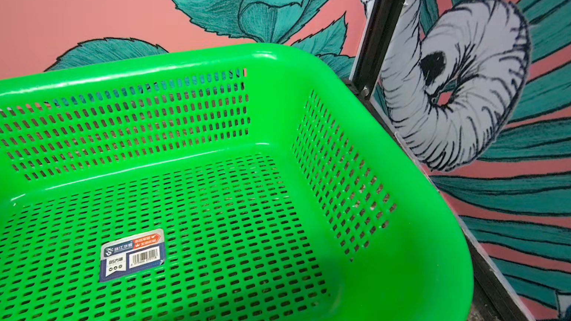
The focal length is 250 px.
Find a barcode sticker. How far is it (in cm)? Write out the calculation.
Location: (133, 254)
Edge pixels: (100, 263), (164, 245)
Size in pixels = √((164 − 100)² + (263 − 245)²) = 66 px
True size ≈ 5.4 cm
Depth = focal length × true size / size in pixels = 250 × 5.4 / 66 = 20.5 cm
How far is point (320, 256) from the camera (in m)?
0.210
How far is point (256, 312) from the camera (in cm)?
18.8
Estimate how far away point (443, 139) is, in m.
0.314
